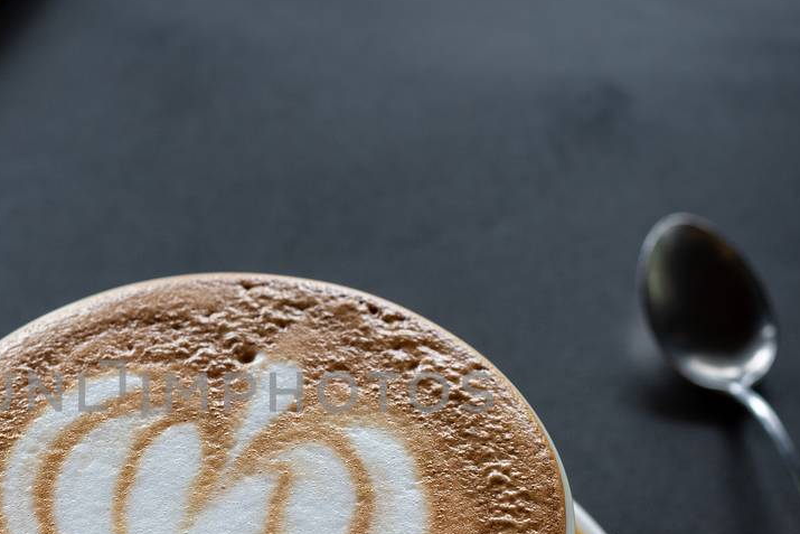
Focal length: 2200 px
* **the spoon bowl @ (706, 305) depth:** 46.2 cm.
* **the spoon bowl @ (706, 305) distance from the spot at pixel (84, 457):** 18.0 cm.
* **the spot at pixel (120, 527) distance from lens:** 32.4 cm.
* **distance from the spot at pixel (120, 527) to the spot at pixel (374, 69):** 24.8 cm.
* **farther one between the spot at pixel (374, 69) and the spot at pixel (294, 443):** The spot at pixel (374, 69).
